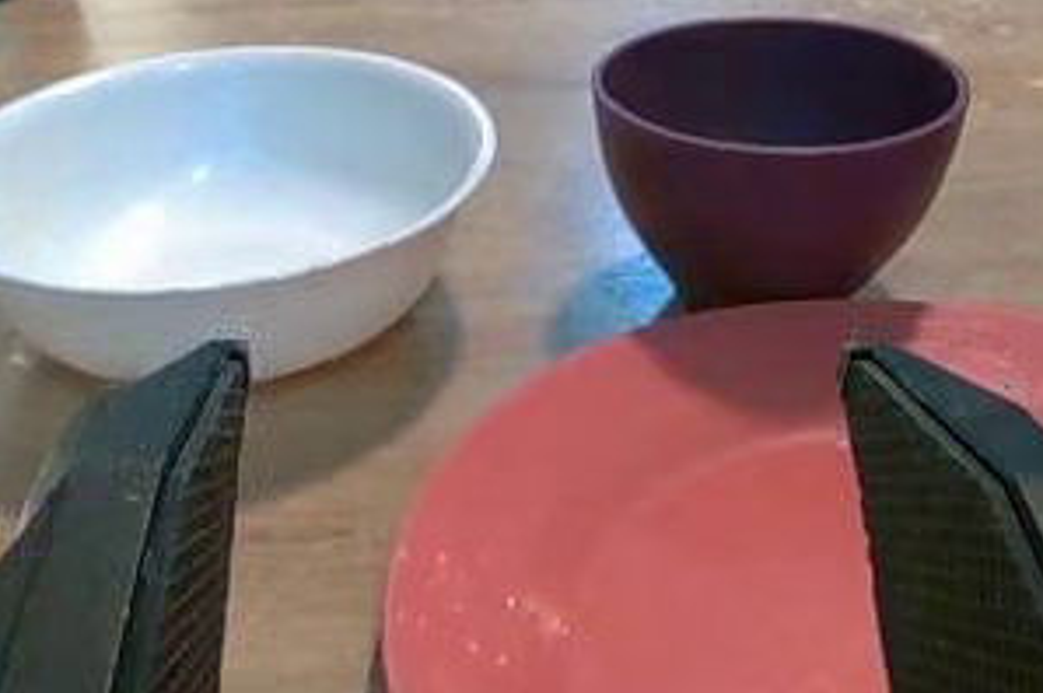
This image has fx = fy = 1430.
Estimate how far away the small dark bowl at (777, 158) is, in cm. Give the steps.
True size ≈ 8.5 cm
Endpoints: (610, 172), (952, 144)
Apparent size = sqrt((952 - 610)^2 + (172 - 144)^2) = 343 px
Distance = focal length * true size / apparent size = 1430 * 8.5 / 343 = 35.4 cm
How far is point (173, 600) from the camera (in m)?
0.079
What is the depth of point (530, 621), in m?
0.271
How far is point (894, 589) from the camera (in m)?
0.098
